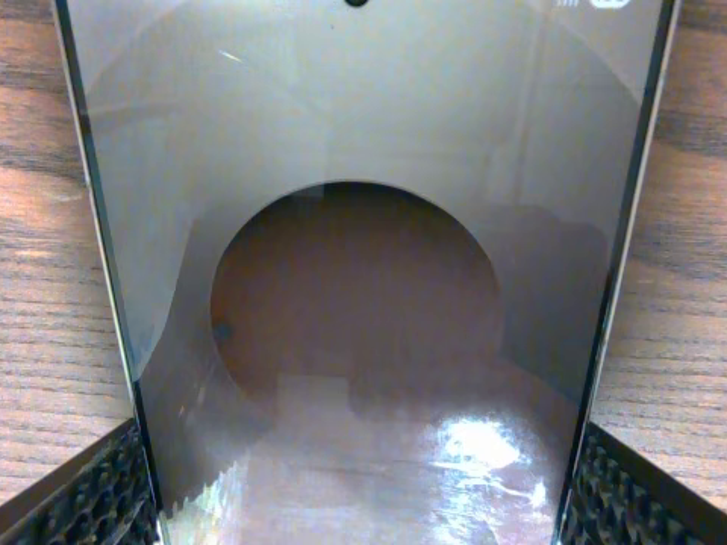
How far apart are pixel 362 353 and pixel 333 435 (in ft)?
0.056

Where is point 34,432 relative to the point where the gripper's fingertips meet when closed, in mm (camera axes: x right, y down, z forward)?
(-67, -2, 3)

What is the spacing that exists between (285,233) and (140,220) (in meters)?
0.022

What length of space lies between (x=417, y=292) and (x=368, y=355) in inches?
0.52

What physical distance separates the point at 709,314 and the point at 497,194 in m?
0.047

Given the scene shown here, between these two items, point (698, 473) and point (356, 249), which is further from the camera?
point (698, 473)

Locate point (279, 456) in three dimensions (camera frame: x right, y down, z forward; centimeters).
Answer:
(-1.5, 3.3, 8.8)

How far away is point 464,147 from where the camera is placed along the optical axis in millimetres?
68

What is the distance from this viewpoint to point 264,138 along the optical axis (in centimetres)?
6.8

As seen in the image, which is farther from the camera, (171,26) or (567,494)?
(567,494)

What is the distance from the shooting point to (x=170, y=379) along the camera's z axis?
0.083 metres

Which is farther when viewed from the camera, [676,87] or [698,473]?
[698,473]

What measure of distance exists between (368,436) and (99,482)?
0.140ft

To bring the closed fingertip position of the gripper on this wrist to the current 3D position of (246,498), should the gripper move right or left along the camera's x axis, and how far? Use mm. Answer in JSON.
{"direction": "left", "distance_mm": 23}

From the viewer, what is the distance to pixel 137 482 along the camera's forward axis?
0.283 feet

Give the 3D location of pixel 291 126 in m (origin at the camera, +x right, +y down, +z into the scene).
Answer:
(-0.010, -0.020, 0.068)

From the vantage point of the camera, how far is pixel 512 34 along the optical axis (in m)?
0.062

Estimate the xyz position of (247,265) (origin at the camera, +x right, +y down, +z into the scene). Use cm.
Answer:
(-1.8, -0.1, 7.5)

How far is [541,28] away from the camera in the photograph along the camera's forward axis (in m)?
0.062

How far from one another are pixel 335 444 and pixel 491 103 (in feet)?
0.200

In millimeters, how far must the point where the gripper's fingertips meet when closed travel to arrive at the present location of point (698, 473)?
67

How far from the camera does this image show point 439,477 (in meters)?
0.088

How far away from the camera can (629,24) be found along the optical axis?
2.46 inches

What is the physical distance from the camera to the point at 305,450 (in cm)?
8.7
